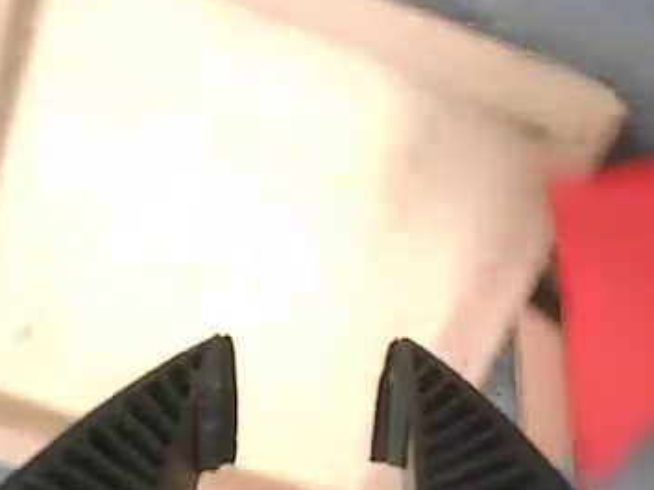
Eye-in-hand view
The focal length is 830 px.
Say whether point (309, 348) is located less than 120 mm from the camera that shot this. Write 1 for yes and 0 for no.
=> 0
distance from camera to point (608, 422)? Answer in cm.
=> 18.1 cm.
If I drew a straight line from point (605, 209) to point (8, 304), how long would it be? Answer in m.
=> 0.125 m.
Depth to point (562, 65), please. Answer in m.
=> 0.165 m.
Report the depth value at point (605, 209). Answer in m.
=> 0.161 m.
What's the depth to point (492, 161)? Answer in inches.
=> 6.7 in.
